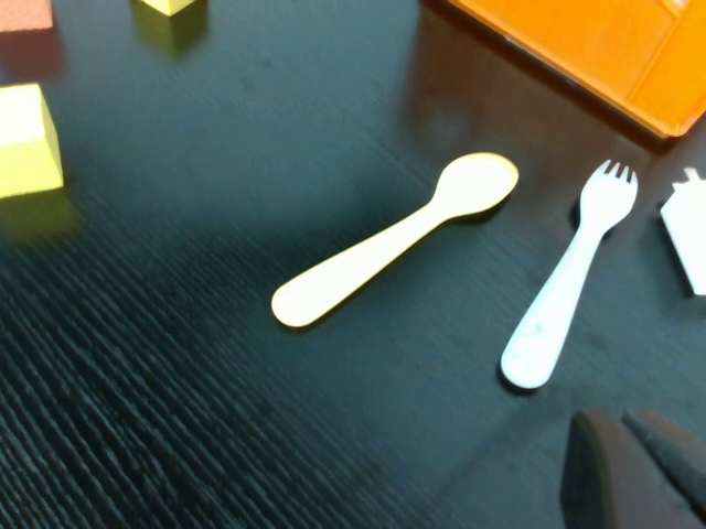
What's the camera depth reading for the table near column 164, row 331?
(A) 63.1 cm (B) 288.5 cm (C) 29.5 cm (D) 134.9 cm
C
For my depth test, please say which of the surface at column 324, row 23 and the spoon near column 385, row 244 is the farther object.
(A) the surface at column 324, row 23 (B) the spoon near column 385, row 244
A
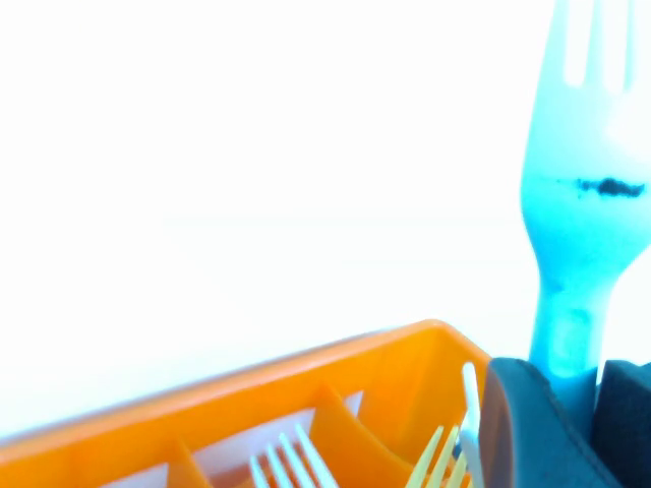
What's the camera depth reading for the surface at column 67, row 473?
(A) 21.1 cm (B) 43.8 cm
A
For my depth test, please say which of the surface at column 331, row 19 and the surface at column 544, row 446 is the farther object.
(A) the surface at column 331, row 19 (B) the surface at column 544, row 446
A
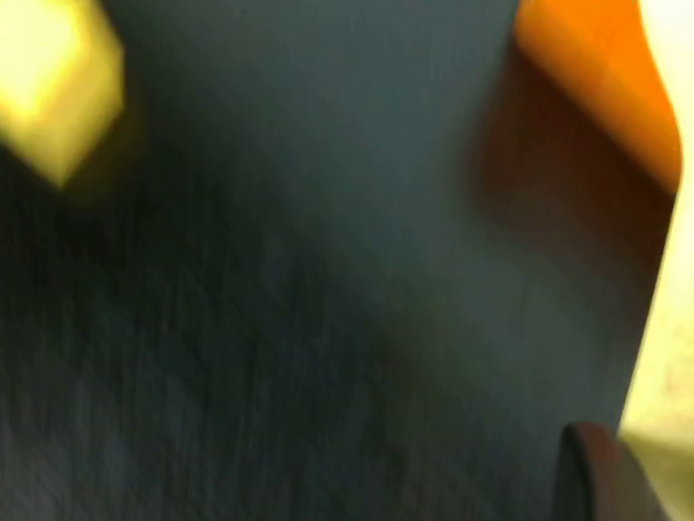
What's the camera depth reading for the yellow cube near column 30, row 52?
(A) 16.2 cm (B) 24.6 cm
B
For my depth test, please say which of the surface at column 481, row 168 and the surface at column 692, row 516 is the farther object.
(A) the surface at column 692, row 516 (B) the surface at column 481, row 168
B
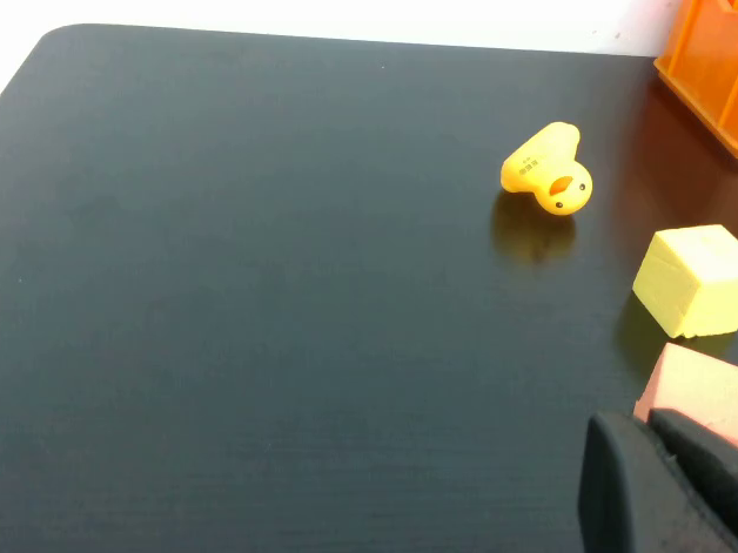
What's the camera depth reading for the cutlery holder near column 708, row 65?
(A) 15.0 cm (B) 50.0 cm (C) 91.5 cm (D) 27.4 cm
B
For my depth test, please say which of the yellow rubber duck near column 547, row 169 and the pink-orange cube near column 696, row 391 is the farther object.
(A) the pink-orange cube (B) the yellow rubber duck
B
